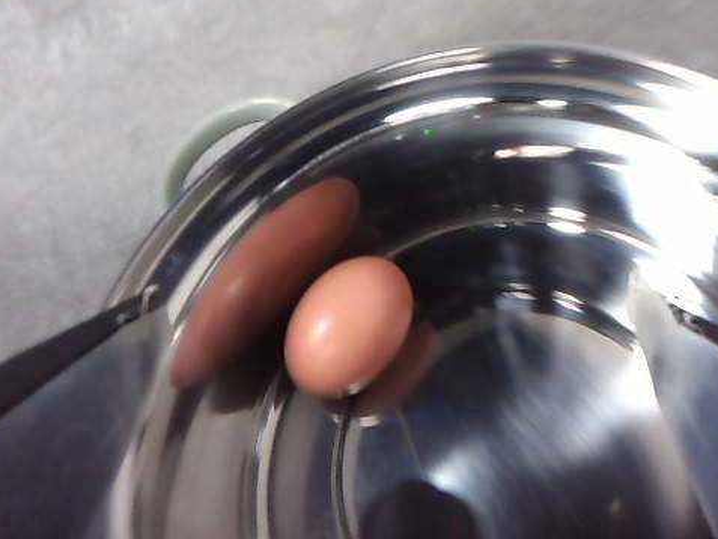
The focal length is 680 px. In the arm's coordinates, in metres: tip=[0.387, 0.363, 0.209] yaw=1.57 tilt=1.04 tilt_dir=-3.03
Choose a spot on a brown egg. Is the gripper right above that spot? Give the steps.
Brown egg: at (349, 324)
Where the gripper would land: (488, 514)
Offset right in the image ~ -0.037 m
Offset up in the image ~ 0.041 m
Image right, in the arm's axes = (cos(yaw), sin(yaw)) = (cos(1.57), sin(1.57)) = (0.001, 1.000)
Image up, in the arm's axes = (-sin(yaw), cos(yaw)) = (-1.000, 0.001)
Move = offset right * image right + offset up * image up = -0.037 * (0.001, 1.000) + 0.041 * (-1.000, 0.001) = (-0.041, -0.037) m
Target = tip + move = (0.387, 0.363) + (-0.041, -0.037) = (0.346, 0.326) m
Distance to move = sqrt((-0.041)**2 + (-0.037)**2) = 0.055 m
Lined up (within 0.02 m)? 0.055 >= 0.02, so no
